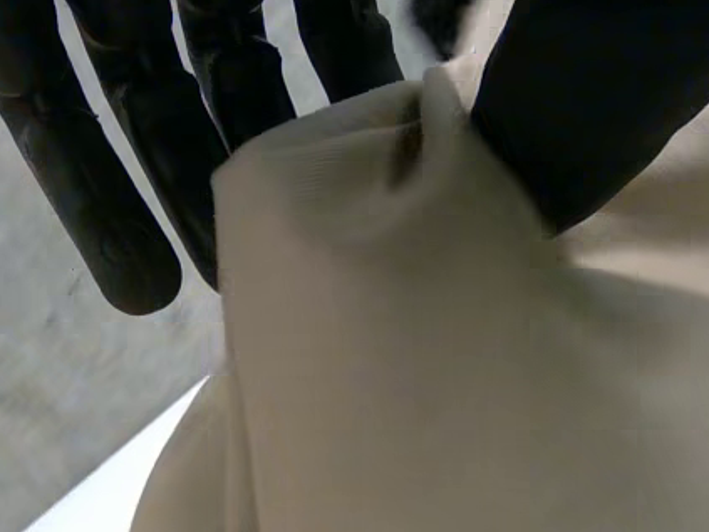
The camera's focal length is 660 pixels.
Range to point (123, 393)? A rough figure will do. Write numbers in words.
sixty-nine centimetres
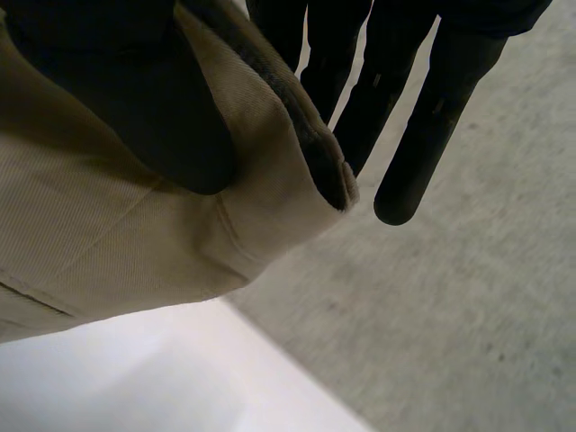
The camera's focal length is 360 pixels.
Range to point (314, 286)? A rough figure will do. Write numbers in words.
fifty-four centimetres
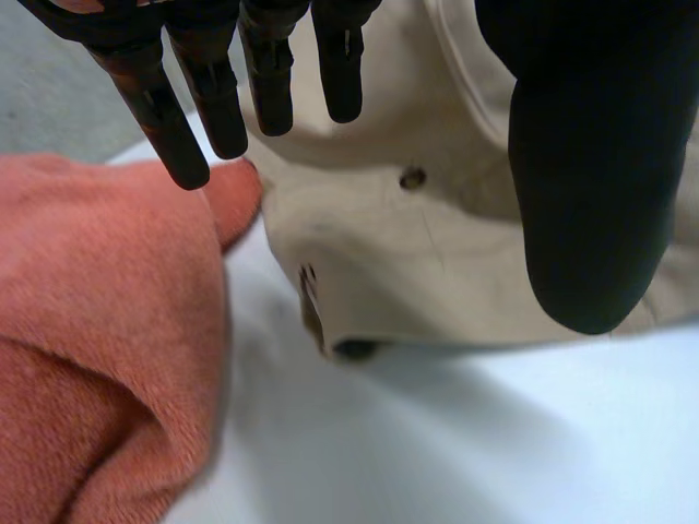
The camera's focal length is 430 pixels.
Range to the orange towel at (99, 328)? A rough figure will do. Write numbers in words.
fifteen centimetres
